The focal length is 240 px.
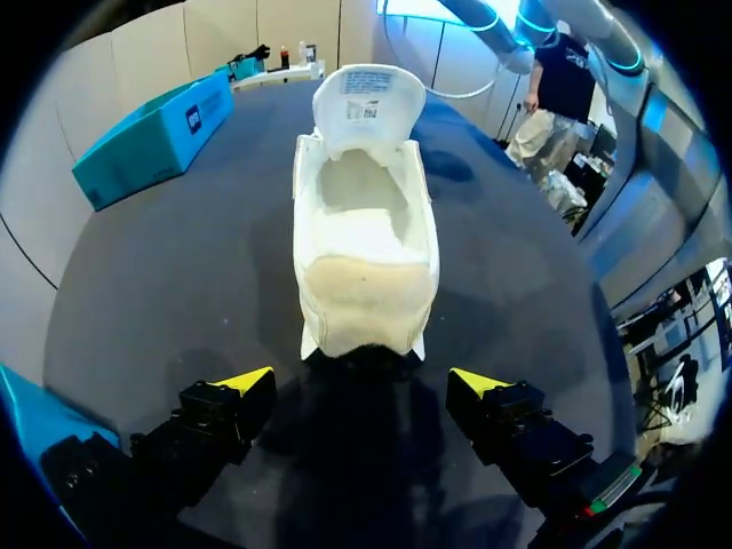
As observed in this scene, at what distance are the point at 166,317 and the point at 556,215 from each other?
0.565 m

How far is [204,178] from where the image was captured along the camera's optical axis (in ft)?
0.979

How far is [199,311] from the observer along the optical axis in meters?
0.189

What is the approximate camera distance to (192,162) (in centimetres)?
32.9

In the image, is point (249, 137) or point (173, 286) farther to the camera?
point (249, 137)

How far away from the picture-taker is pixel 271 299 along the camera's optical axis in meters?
0.202

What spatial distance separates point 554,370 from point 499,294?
0.103m

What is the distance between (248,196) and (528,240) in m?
0.373

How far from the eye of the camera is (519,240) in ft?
0.862

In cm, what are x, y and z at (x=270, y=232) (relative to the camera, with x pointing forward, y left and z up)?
(24.2, 10.0, 5.0)

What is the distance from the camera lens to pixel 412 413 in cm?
15.9

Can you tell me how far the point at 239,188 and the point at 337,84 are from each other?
0.230 meters

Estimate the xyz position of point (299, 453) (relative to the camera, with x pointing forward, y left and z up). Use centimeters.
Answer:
(13.8, 4.7, -12.6)

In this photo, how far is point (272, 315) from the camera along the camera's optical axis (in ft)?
0.637

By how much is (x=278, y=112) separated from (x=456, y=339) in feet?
1.942

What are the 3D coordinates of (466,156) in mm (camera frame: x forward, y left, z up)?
(368, -185, 224)

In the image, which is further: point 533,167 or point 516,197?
point 533,167

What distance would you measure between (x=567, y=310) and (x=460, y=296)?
15.5cm

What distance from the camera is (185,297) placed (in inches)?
7.66

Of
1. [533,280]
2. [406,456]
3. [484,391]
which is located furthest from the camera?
[533,280]

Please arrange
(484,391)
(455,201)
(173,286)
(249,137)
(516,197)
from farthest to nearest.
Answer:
(249,137), (516,197), (455,201), (173,286), (484,391)

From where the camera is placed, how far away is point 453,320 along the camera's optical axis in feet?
0.659

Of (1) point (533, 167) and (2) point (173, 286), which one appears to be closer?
(2) point (173, 286)
